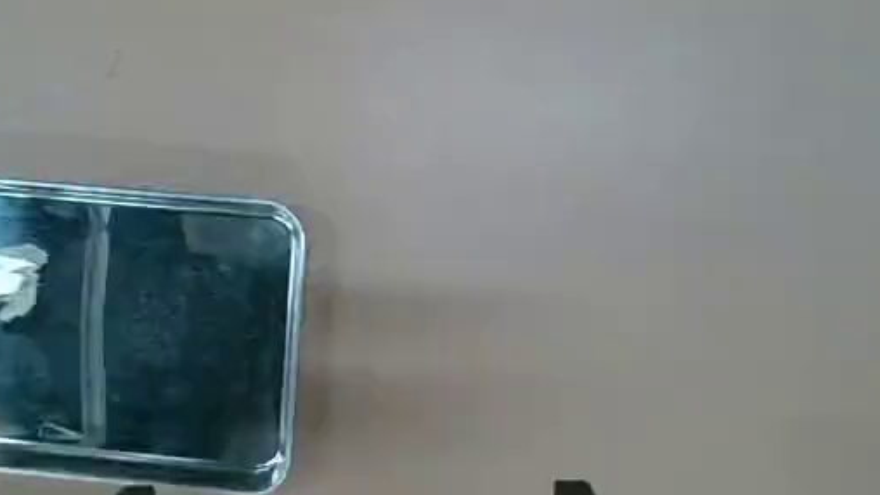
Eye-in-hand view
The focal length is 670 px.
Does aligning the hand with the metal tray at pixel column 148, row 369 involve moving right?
No
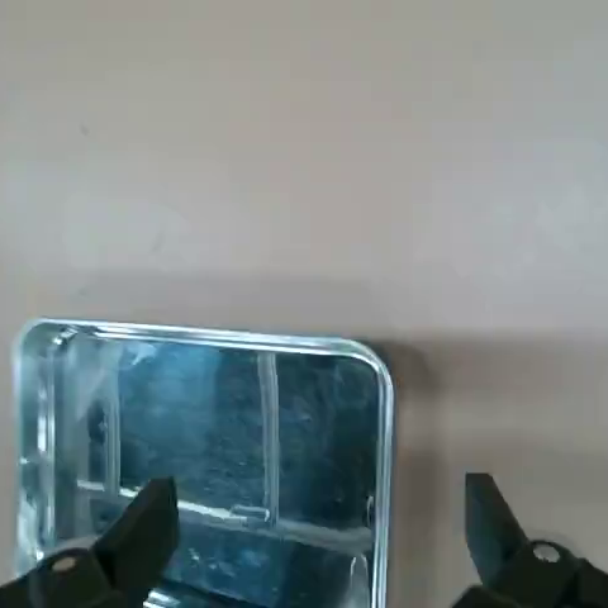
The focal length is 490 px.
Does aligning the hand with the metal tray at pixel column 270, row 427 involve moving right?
No
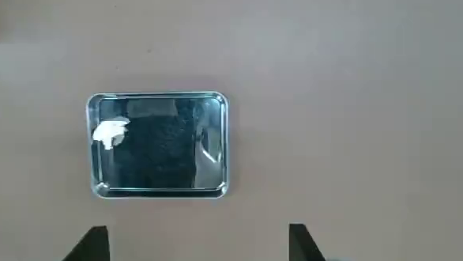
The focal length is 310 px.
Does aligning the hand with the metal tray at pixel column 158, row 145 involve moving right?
No
